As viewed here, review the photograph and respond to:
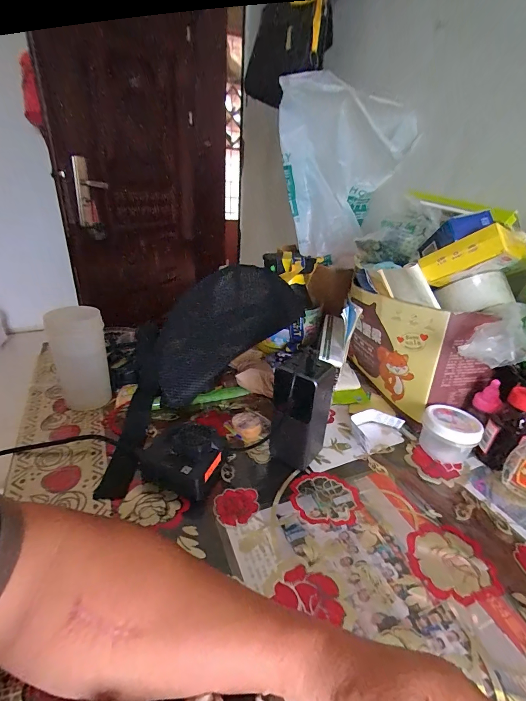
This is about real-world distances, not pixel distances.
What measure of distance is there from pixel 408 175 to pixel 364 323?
0.353 metres

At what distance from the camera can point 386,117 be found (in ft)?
1.984

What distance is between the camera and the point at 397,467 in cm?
41.3

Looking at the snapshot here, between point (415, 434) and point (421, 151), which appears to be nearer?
point (415, 434)

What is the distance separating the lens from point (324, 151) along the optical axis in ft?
2.057

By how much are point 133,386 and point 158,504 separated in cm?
21.0

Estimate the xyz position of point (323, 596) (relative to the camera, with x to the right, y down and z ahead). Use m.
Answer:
(0.051, 0.207, 0.280)

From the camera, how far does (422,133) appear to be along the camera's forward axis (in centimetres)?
60.2

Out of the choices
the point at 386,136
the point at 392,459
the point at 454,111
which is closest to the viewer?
the point at 392,459

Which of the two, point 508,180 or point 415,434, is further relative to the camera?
point 508,180

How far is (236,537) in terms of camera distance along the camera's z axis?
322 mm

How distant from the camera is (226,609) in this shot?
0.726ft

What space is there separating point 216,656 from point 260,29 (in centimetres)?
116.7

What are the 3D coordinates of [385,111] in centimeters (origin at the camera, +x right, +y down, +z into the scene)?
(22.0, -42.8, 59.7)

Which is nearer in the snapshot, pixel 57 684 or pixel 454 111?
pixel 57 684

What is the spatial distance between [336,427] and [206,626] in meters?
0.307

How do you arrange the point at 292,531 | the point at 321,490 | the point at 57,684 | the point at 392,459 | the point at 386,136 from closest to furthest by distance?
the point at 57,684 → the point at 292,531 → the point at 321,490 → the point at 392,459 → the point at 386,136

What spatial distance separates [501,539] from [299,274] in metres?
0.461

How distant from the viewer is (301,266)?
58.8 centimetres

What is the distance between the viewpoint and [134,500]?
1.150 ft

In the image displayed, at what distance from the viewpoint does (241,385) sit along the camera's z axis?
0.536 m

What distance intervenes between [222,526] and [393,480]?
0.206 m

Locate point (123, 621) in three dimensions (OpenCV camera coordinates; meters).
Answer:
(-0.086, 0.168, 0.206)
